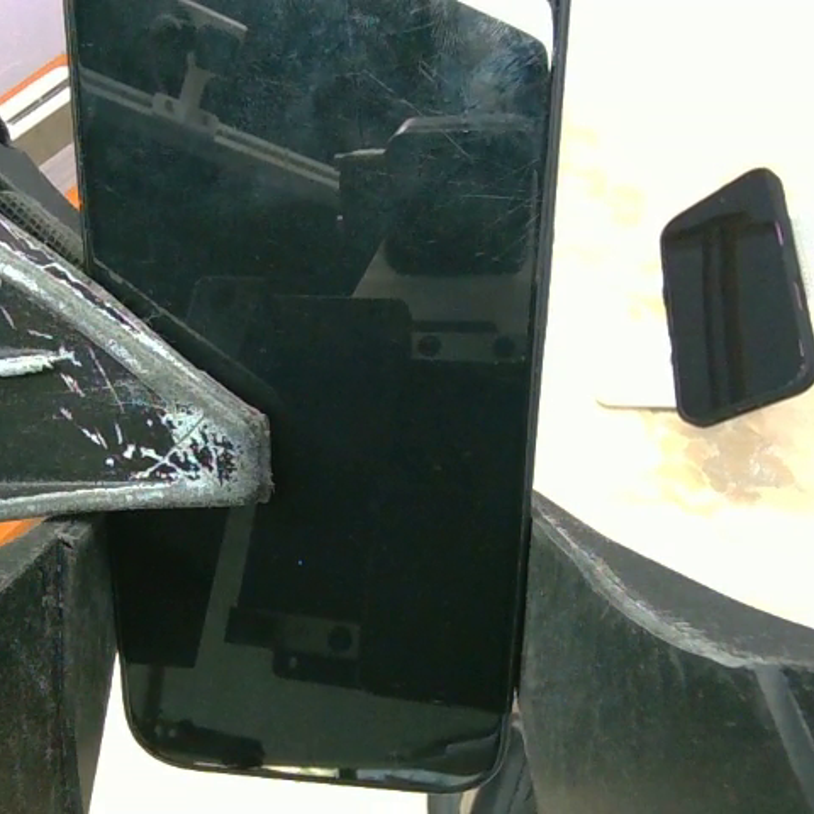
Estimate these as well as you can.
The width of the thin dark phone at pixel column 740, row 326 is 0.07m.
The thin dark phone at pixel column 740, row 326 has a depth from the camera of 0.40m.
